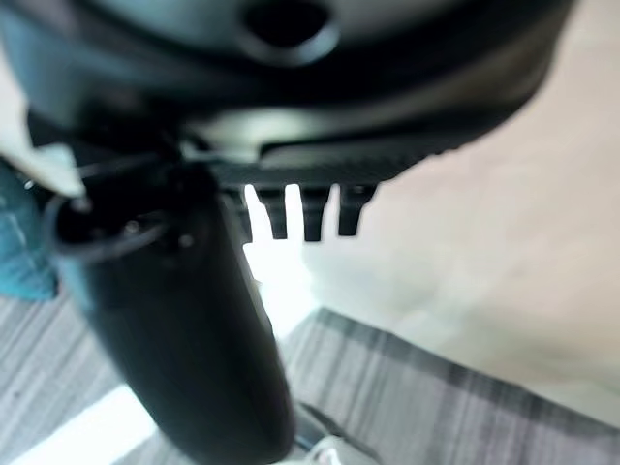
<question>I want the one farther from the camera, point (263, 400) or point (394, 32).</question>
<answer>point (263, 400)</answer>
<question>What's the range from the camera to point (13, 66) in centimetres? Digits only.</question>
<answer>4.5</answer>
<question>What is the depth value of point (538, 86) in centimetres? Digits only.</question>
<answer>5.6</answer>
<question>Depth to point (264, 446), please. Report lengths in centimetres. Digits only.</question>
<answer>9.4</answer>
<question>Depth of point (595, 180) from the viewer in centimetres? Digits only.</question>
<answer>19.8</answer>
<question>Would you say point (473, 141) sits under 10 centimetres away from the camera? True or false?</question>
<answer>True.</answer>
